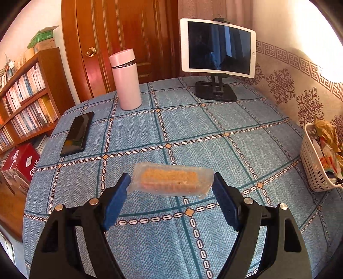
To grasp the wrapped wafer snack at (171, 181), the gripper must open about 2.6 centimetres.
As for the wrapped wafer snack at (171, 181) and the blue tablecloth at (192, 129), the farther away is the blue tablecloth.
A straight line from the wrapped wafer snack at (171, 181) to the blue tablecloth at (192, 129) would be 19.2 centimetres long.
